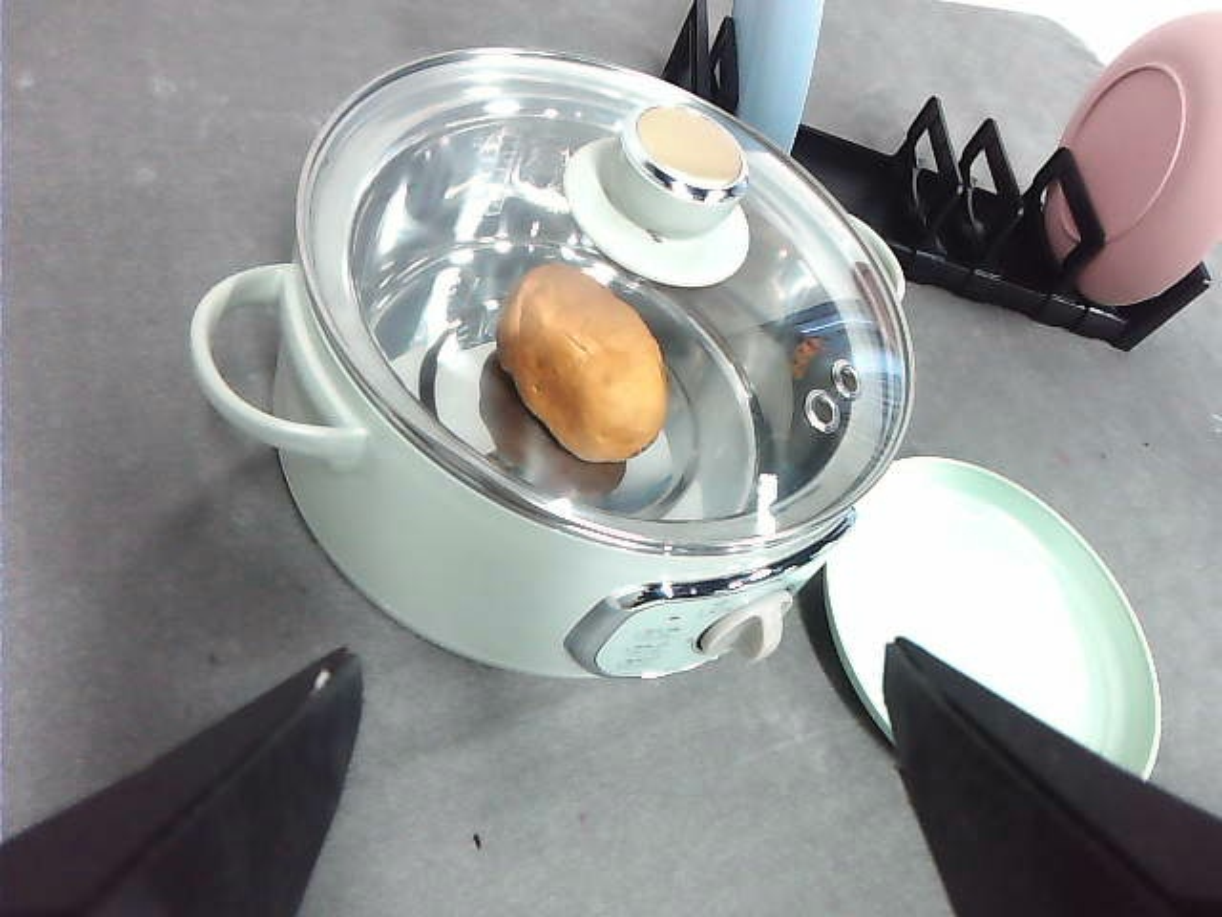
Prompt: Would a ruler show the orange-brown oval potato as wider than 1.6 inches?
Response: Yes.

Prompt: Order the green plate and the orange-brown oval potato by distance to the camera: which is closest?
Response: orange-brown oval potato

